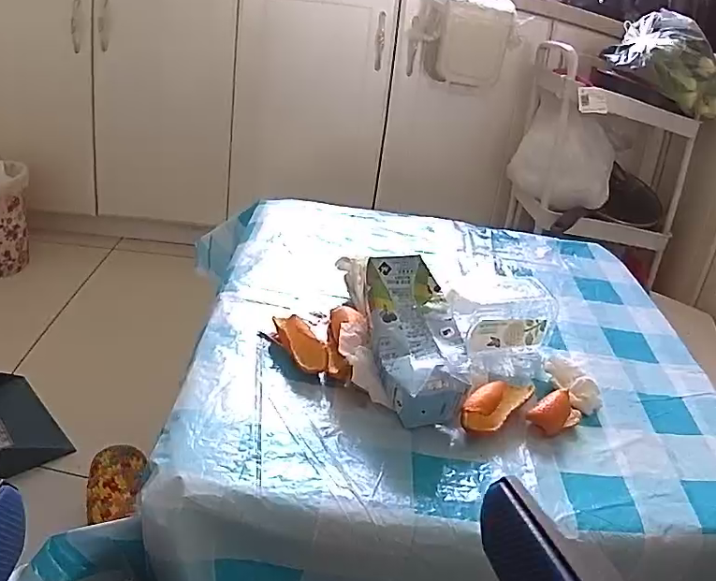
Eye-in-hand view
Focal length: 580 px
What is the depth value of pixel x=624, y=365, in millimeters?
The estimated depth of pixel x=624, y=365 from the camera is 512 mm.
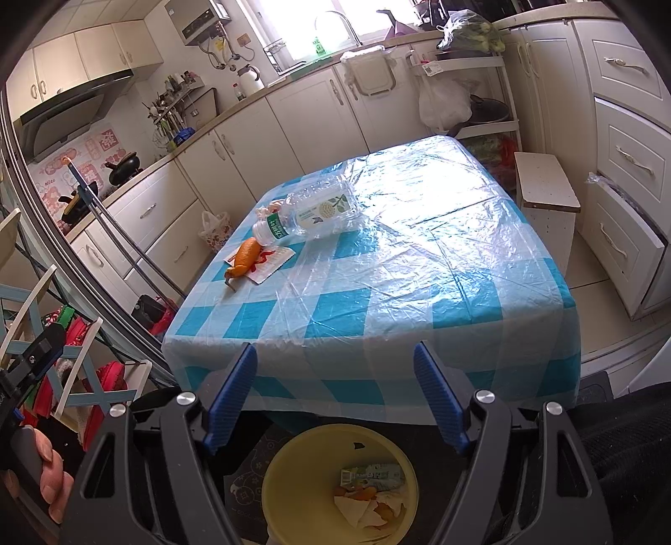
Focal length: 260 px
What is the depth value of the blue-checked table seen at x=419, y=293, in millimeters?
The estimated depth of the blue-checked table seen at x=419, y=293 from the camera is 211 mm.
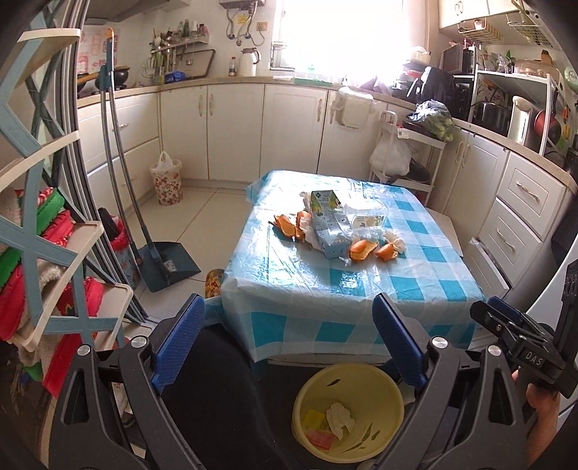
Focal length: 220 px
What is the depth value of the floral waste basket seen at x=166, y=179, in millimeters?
The estimated depth of the floral waste basket seen at x=166, y=179 from the camera is 1190 mm.
